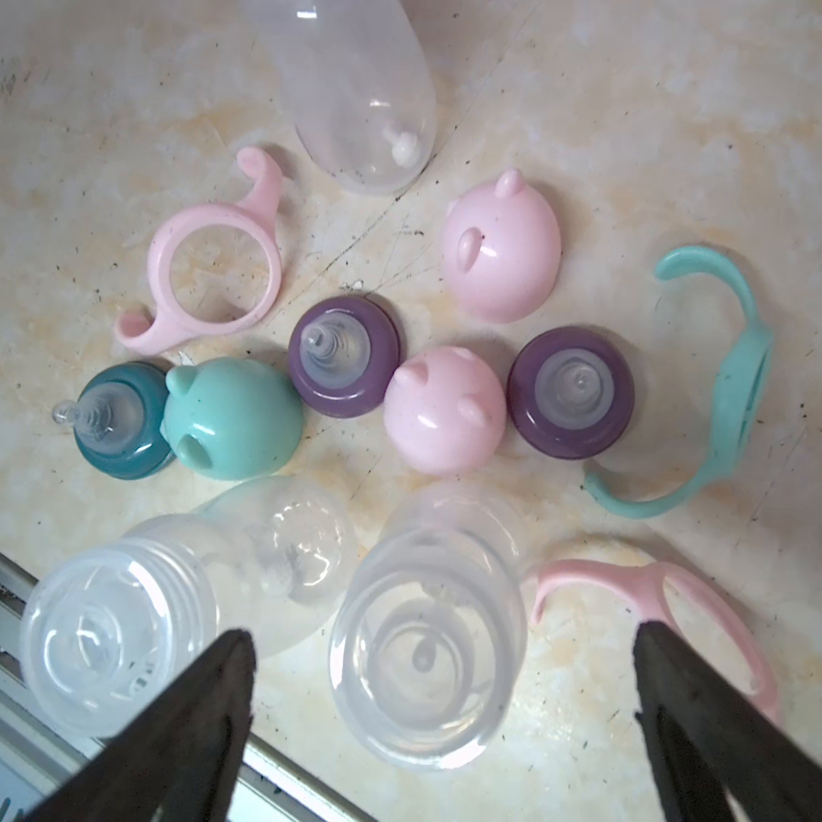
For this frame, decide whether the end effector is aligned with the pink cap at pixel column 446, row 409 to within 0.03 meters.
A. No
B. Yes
B
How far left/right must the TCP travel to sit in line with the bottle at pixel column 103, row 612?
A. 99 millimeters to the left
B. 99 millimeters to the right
A
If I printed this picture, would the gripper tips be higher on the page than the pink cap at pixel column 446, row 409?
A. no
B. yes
A
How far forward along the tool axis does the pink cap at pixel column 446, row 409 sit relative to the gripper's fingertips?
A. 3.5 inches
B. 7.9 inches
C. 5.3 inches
C
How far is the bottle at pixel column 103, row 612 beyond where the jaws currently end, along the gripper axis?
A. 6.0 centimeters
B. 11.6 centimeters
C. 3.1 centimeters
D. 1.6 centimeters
C
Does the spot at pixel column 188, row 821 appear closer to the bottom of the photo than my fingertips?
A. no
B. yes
B
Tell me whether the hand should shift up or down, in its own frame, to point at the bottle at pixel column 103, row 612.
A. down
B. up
A
